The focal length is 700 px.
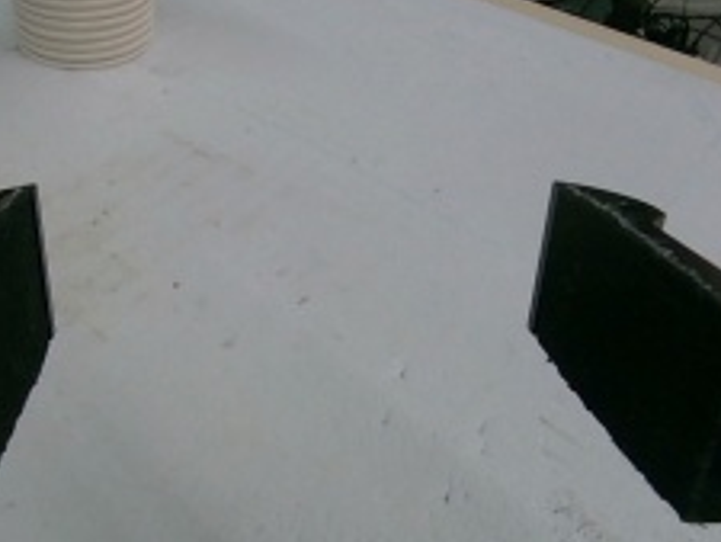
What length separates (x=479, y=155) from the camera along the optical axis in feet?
1.06

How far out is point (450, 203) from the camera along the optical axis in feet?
0.97

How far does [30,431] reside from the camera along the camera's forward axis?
0.611 feet

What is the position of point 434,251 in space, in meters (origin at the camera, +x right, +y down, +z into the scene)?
(0.026, -0.007, 0.271)

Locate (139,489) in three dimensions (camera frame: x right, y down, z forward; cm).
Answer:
(-6.0, 5.9, 18.1)

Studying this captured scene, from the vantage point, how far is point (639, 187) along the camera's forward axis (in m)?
0.32

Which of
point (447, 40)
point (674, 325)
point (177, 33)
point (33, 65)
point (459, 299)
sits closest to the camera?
point (674, 325)

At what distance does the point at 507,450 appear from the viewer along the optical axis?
0.21 m

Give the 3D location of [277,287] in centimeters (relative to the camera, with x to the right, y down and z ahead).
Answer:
(-3.0, 0.6, 24.4)

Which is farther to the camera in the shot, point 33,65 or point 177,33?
point 177,33

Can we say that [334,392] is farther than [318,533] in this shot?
Yes

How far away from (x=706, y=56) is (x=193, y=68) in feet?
6.11

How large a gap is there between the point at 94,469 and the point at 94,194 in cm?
12.3

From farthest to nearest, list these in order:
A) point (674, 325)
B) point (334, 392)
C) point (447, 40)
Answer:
point (447, 40) → point (334, 392) → point (674, 325)

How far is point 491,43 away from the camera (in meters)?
0.41

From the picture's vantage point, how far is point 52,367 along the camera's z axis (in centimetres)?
20.3

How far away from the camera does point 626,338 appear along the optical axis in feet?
0.32

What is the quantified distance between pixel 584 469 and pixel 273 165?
6.47 inches

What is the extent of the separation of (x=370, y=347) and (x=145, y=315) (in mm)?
75

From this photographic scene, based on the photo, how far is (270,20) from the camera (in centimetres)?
39.7

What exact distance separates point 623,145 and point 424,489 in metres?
0.21

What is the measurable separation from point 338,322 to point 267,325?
0.078 feet

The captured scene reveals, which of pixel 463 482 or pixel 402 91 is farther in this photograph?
pixel 402 91
